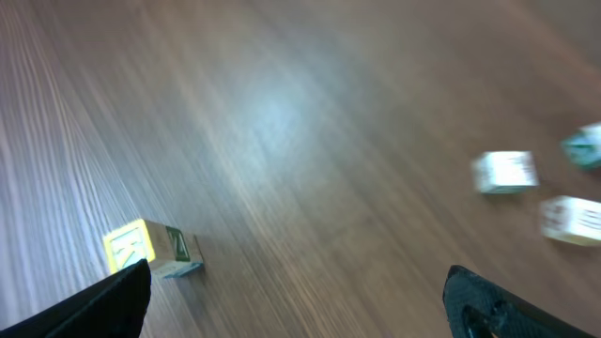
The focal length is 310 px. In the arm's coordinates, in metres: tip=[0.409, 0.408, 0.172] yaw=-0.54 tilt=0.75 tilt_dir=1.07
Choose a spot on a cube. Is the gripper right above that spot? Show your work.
Cube: pixel (146, 239)
Where the gripper would land: (305, 272)
Gap right in the picture ≈ -0.103 m
Gap up in the picture ≈ 0.020 m
Picture right, in the arm's axes = (cos(yaw), sin(yaw)) = (cos(-0.54), sin(-0.54)) = (0.858, -0.514)
Picture up, in the arm's axes = (-sin(yaw), cos(yaw)) = (0.514, 0.858)
Move = gap right × picture right + gap up × picture up = -0.103 × (0.858, -0.514) + 0.020 × (0.514, 0.858) = (-0.078, 0.070) m
New position = tip + move = (0.409, 0.408) + (-0.078, 0.070) = (0.331, 0.478) m
Length of the move = √((-0.078)² + 0.070²) = 0.105 m
Lined up (within 0.02 m)? 0.105 ≥ 0.02, so no
